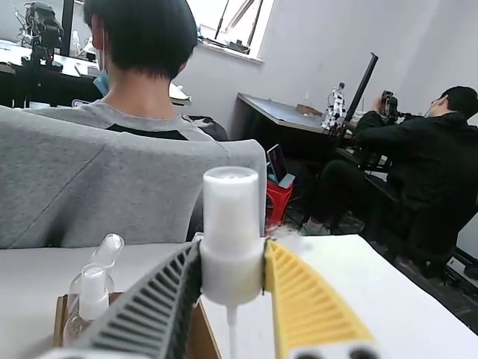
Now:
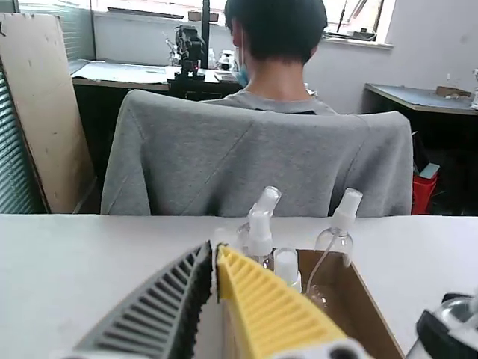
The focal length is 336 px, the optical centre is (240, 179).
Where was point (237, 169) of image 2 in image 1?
[85, 195]
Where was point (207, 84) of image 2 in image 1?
[64, 77]
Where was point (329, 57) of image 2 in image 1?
[206, 63]
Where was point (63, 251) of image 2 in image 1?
out of view
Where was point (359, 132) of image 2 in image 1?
[219, 160]
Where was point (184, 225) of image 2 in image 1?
[13, 262]
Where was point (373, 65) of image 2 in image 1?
[246, 77]
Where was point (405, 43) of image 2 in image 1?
[273, 60]
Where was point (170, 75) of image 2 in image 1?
[16, 59]
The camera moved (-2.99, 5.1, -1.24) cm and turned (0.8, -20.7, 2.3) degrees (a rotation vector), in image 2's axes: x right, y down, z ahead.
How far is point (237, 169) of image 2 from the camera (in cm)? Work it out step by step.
In image 1: (85, 195)
Lens distortion: small
Without the rotation = (85, 195) rotated by (-0.8, 20.7, -2.3) degrees = (217, 201)
Parallax in y = 201 - 169 = 32 px
Pixels from centre = 201 - 179 = 22 px
Depth = (focal length · move down - pixels from centre · move ahead) / parallax = (336 · 5.1 - 22 · (-1.24)) / 32 = (1713.6 - (-27.28)) / 32 = 1740.88 / 32 = 54.4 cm
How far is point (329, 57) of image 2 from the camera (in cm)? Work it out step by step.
In image 1: (206, 63)
Lens distortion: small
Without the rotation = (206, 63) rotated by (-0.8, 20.7, -2.3) degrees = (325, 64)
Parallax in y = 64 - 57 = 7 px, too small to triangulate
Depth by eye ≈ 250.6 cm
